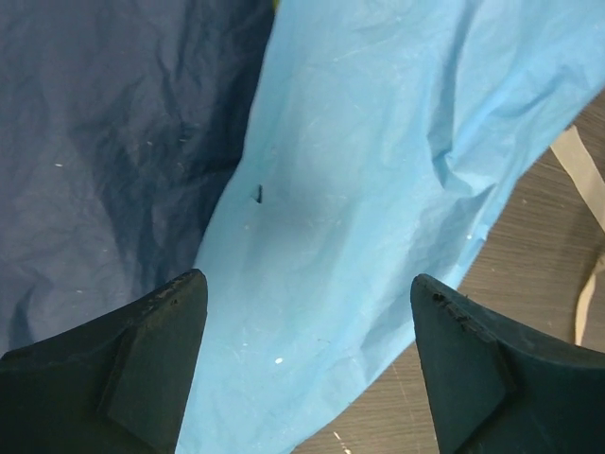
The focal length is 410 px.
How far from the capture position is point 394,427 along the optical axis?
28.5 cm

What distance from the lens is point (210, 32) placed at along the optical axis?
0.568 ft

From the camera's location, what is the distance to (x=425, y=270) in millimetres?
200

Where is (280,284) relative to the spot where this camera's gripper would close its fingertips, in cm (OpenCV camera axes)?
(-1.2, 0.8, 4.3)

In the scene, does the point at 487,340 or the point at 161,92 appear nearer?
the point at 487,340

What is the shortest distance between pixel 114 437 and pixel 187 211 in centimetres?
11.9

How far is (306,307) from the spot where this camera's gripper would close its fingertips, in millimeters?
50

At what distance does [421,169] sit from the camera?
185 mm

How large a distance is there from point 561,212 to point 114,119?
0.305 meters

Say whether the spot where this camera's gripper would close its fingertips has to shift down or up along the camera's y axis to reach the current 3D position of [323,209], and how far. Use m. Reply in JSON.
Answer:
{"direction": "up", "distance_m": 0.027}

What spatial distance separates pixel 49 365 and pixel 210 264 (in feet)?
0.422

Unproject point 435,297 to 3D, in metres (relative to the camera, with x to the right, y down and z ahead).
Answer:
(0.038, 0.020, 0.115)

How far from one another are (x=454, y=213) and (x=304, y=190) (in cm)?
7.3

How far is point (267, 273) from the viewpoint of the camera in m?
0.190

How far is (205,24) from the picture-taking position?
0.171 meters

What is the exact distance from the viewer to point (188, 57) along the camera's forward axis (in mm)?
172

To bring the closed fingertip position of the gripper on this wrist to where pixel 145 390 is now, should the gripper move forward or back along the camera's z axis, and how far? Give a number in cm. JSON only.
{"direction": "back", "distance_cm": 5.5}

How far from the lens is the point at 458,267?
20.6 centimetres

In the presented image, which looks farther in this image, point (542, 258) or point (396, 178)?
point (542, 258)

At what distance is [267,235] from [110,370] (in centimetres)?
11.2

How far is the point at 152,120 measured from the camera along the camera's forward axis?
0.173 m

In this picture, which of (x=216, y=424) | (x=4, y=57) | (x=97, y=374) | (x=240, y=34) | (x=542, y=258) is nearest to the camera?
(x=97, y=374)

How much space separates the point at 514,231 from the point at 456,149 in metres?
0.131

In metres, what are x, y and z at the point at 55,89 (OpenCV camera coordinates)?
(-0.094, -0.052, 0.156)

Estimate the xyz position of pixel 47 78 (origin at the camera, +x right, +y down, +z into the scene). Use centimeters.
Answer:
(-9.6, -5.6, 15.5)

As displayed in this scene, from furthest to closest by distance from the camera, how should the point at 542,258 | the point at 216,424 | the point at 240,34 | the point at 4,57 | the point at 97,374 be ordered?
1. the point at 542,258
2. the point at 216,424
3. the point at 240,34
4. the point at 4,57
5. the point at 97,374

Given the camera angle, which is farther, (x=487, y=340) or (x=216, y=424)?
(x=216, y=424)
